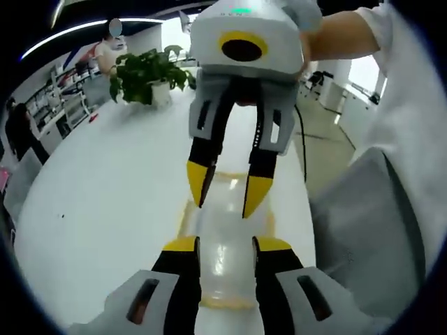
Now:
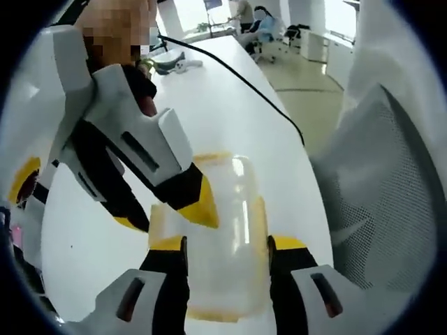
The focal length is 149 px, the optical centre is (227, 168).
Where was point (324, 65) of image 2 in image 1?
[338, 116]
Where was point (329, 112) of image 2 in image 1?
[333, 162]
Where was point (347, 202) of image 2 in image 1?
[334, 235]
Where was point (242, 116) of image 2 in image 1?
hidden
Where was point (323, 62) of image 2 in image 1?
[338, 112]
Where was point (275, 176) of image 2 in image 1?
[279, 205]
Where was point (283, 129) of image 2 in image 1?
[292, 169]
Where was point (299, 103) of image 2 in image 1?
[307, 149]
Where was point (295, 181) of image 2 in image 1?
[294, 212]
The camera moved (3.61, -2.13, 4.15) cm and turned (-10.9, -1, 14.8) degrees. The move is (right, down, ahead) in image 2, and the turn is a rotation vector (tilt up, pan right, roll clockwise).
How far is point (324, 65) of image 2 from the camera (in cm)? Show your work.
Match in image 1: (338, 116)
Lens distortion: too large to triangulate
Depth ≈ 221.0 cm
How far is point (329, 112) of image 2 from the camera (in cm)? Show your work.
Match in image 1: (333, 162)
Lens distortion: too large to triangulate
Depth ≈ 140.7 cm
